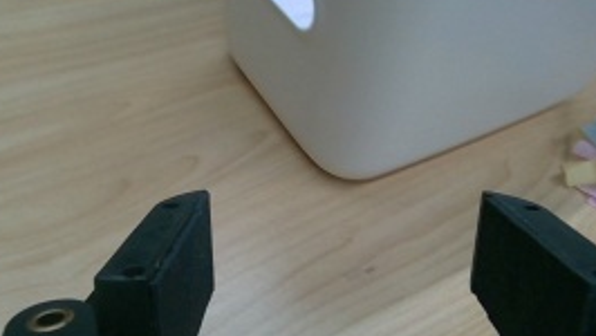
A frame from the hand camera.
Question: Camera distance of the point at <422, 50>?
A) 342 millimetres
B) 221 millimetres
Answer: B

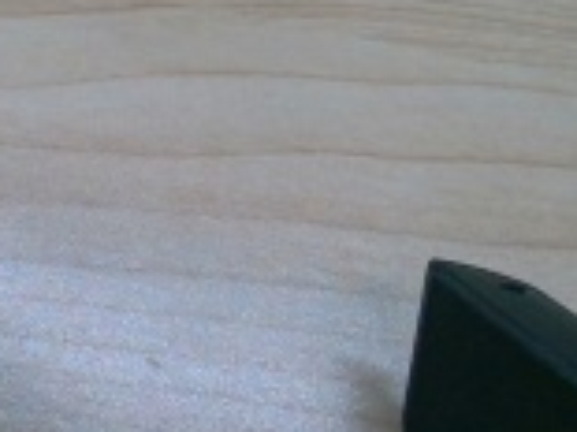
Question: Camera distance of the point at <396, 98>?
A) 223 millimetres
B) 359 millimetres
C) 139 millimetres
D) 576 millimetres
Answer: C

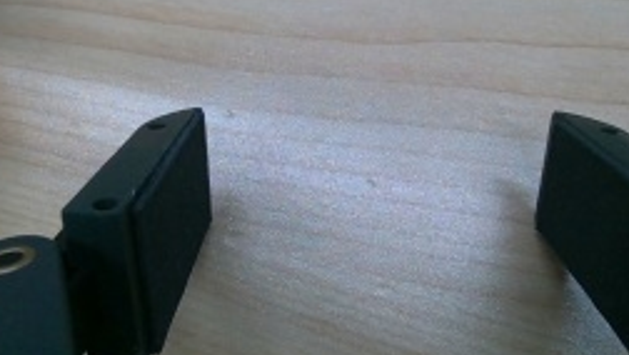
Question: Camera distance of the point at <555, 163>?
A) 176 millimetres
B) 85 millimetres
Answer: B

